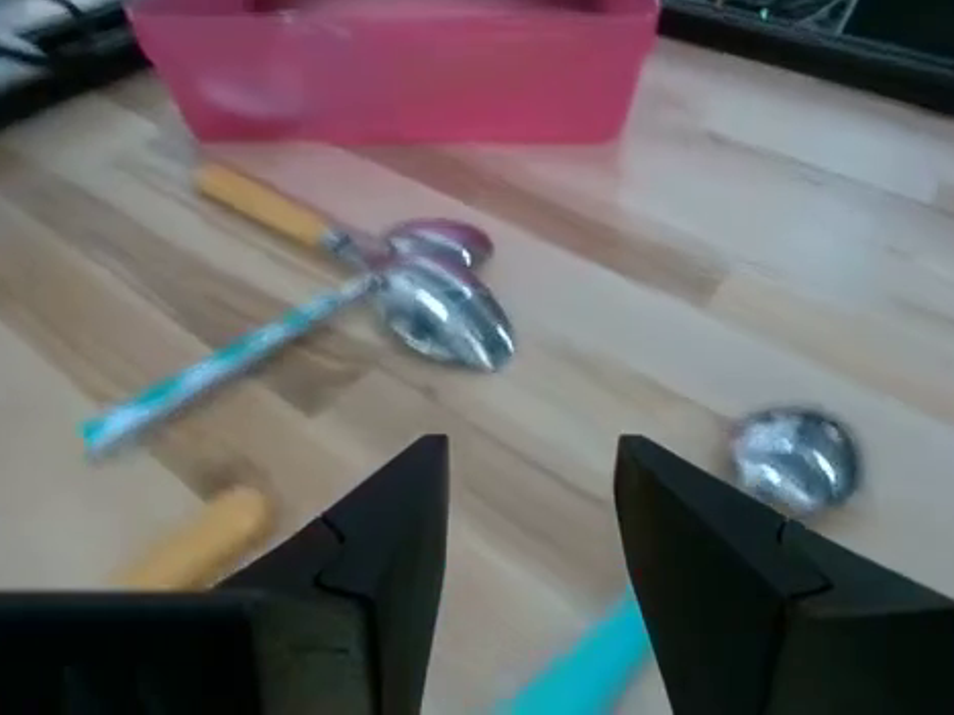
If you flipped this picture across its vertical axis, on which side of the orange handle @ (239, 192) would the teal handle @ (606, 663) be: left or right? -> Left
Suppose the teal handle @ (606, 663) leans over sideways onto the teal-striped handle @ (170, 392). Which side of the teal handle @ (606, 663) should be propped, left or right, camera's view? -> Left
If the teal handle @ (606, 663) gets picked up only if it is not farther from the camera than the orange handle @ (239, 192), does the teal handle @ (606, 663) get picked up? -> Yes
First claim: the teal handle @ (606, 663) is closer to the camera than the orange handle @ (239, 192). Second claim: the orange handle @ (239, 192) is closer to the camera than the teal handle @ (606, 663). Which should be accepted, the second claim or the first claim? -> The first claim
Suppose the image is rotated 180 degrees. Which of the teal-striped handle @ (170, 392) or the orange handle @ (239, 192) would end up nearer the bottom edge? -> The orange handle
